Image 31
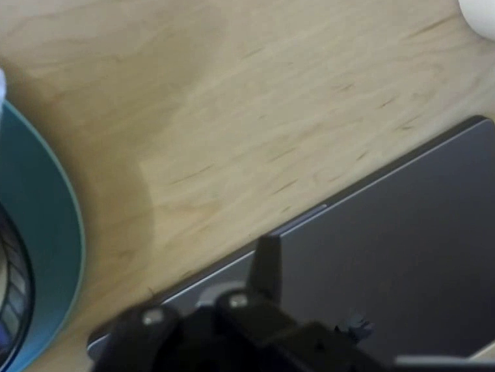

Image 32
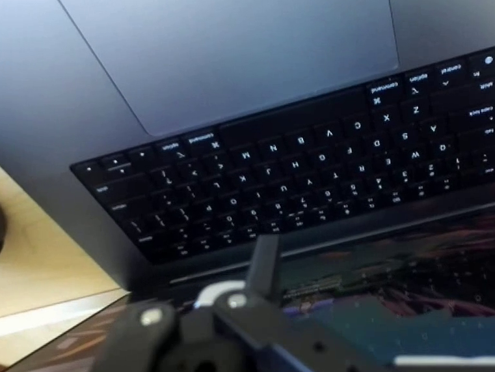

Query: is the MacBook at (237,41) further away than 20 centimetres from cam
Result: yes
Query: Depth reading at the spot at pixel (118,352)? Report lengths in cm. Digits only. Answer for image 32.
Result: 10.0
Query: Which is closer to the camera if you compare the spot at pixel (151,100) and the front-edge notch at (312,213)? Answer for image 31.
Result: spot at pixel (151,100)
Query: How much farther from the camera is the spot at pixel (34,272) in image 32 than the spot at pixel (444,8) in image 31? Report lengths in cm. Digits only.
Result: 8.1
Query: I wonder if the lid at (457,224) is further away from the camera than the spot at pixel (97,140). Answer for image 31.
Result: yes
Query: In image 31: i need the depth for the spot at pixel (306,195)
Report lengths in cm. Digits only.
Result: 37.9
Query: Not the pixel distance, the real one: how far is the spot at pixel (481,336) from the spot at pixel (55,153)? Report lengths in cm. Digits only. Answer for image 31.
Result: 43.2
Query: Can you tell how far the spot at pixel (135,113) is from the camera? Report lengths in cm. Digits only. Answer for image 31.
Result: 32.5
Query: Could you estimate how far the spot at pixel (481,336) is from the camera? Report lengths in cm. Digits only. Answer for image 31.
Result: 47.0
